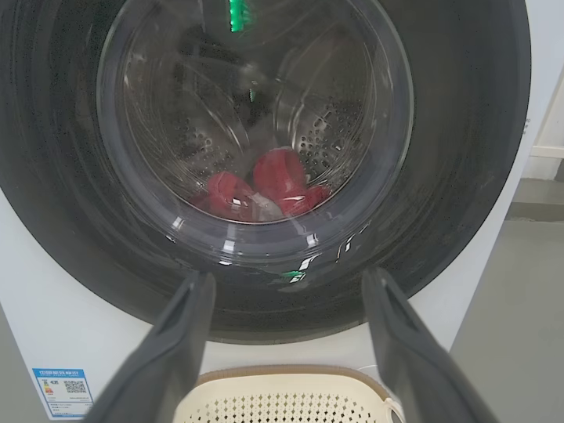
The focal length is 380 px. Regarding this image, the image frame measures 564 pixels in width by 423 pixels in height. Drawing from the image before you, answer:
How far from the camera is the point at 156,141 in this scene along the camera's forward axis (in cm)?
46.4

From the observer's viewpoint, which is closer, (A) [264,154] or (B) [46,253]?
(B) [46,253]

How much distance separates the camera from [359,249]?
0.436m

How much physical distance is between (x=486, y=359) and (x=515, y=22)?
2.297 feet

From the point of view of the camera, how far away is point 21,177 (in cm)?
34.8

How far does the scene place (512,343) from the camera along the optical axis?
2.673ft

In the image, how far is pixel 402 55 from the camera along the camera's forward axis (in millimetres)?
353

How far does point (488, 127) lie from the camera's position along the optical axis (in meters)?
0.355

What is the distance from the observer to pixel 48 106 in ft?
1.140

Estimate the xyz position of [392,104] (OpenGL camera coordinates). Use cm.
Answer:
(11.6, 11.0, -40.4)

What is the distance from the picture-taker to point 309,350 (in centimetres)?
52.7

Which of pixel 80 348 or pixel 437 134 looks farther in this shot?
pixel 80 348

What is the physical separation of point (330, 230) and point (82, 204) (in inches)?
10.70

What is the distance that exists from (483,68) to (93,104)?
0.358 meters

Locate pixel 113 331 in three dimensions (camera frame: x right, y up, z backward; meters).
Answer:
(-0.219, -0.157, -0.482)

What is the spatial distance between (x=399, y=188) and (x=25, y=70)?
36.5 centimetres

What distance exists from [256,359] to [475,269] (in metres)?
0.322

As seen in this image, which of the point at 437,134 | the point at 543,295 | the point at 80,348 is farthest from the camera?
the point at 543,295

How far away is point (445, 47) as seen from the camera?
333 millimetres

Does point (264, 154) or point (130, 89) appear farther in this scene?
point (264, 154)

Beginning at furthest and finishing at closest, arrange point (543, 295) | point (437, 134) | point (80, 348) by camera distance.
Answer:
point (543, 295)
point (80, 348)
point (437, 134)

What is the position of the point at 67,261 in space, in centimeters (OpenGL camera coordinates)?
(-22.4, -5.3, -39.4)

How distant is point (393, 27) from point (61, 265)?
40.1 cm
